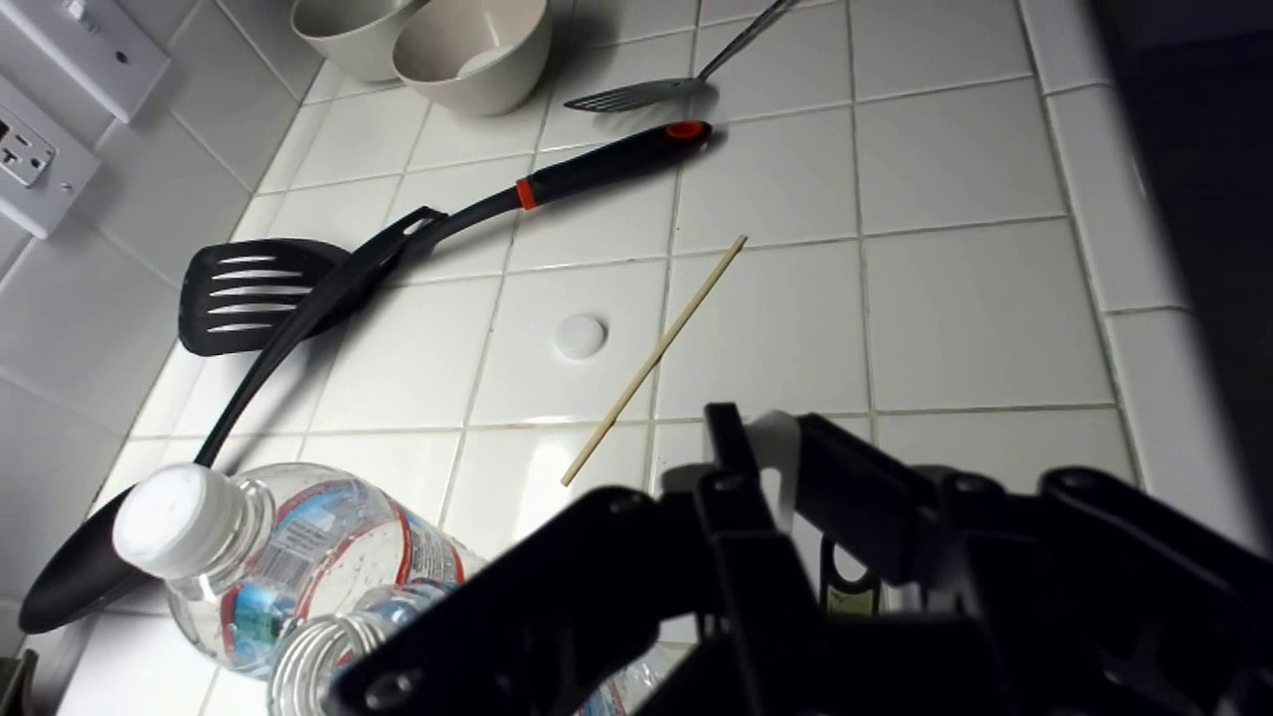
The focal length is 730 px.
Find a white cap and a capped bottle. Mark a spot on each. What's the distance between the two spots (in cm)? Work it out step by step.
White cap: pixel (581, 337), depth ≈ 42.6 cm
Capped bottle: pixel (327, 558), depth ≈ 20.6 cm
Difference in the image plane ≈ 8.8 cm
Depth difference = 42.6 - 20.6 = 22.0 cm
Total distance = √(difference in the image plane² + depth difference²) = √(8.8² + 22.0²) = 23.7 cm
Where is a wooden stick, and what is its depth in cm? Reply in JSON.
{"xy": [656, 358], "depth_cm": 40.6}
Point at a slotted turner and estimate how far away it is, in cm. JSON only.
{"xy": [261, 295], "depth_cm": 48.8}
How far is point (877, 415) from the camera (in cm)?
35.1
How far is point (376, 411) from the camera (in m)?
0.45
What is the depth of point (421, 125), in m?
0.60
